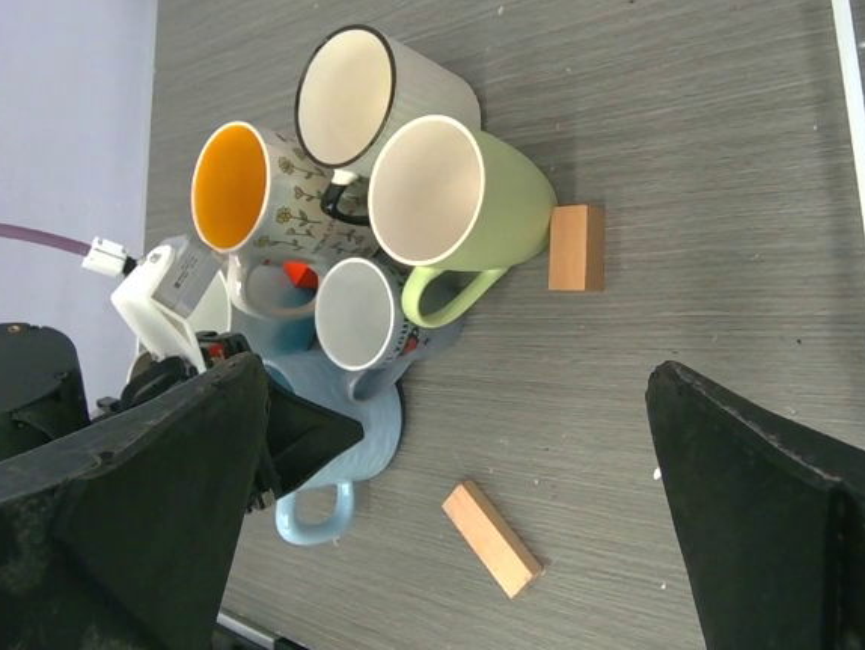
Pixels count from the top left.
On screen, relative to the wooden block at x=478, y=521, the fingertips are higher.
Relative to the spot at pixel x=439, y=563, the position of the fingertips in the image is higher.
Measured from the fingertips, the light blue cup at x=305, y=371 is 30.3 centimeters away.
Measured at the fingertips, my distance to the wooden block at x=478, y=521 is 30.2 centimeters.
